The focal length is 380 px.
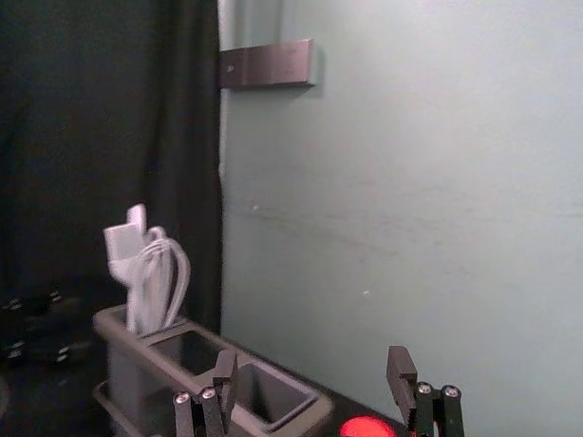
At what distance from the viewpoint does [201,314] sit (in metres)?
1.017

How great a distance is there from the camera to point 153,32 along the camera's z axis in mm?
840

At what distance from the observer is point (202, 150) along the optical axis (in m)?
0.943

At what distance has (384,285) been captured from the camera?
77.6 cm

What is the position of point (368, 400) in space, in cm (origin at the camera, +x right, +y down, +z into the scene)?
(17.2, 40.6, 82.7)

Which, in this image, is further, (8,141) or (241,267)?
(241,267)

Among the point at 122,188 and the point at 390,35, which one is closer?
the point at 390,35

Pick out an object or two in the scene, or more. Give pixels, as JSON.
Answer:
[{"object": "red cap", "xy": [367, 429]}]

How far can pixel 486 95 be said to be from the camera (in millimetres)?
634

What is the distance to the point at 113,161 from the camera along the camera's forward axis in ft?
2.768

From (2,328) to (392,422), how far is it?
0.465 meters

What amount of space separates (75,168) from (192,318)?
0.482m

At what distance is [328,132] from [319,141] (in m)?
0.028

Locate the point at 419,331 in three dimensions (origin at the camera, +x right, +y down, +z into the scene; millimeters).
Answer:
(255, 225, 744)

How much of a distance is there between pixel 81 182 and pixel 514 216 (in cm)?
85.9

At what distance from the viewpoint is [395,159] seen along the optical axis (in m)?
0.734

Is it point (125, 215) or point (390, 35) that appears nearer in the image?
point (390, 35)

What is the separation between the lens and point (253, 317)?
3.267 ft
